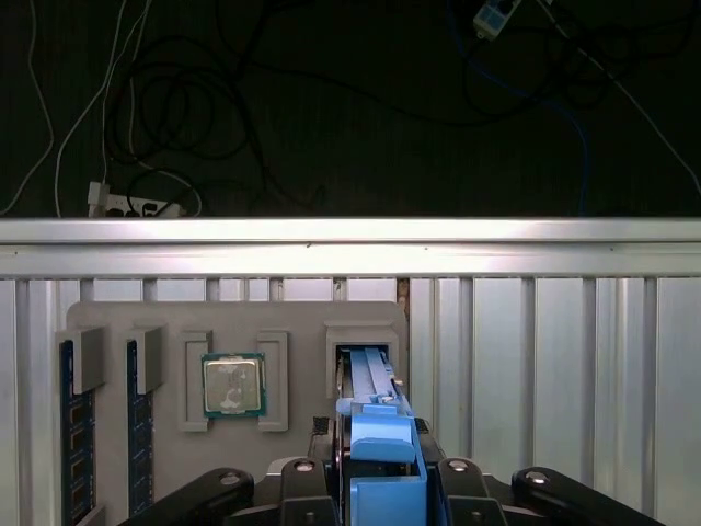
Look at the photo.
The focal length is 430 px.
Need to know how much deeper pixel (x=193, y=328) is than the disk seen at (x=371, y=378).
Roughly 7.6 cm farther from the camera.
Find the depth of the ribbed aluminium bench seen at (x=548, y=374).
Maybe 27.6 cm.
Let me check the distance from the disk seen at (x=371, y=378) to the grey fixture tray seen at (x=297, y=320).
Just about 9.1 cm.
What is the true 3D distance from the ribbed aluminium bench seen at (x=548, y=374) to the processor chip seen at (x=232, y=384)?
Estimated: 19.7 cm.
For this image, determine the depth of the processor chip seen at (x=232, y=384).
Estimated at 25.2 cm.
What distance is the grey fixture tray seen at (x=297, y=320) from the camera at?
About 26.4 cm from the camera.
